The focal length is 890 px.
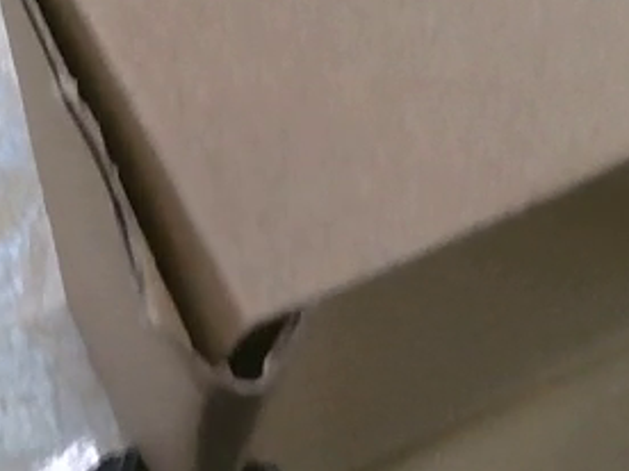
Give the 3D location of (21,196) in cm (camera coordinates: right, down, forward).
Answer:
(-5.5, -0.7, 16.3)

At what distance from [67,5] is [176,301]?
0.03 m

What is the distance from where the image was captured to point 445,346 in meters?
0.17

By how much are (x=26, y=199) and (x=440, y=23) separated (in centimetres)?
10.4

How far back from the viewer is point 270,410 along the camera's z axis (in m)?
0.16

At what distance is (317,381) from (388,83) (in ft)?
0.29

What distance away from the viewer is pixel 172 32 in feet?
0.26

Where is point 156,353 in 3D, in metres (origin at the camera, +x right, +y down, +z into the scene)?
(-0.017, 0.012, 0.091)

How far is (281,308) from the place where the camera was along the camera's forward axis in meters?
0.07

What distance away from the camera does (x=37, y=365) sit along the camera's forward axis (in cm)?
15.1

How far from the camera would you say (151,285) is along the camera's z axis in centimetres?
8.0

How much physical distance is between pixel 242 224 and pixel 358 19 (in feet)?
0.07

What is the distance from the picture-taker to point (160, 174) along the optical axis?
7.5 centimetres

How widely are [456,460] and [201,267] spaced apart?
10.1 cm

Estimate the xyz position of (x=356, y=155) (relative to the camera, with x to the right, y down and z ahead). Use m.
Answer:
(0.003, -0.007, 0.077)

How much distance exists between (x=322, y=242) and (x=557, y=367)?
11.0 cm

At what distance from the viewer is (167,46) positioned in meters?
0.08

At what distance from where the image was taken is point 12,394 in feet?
0.49
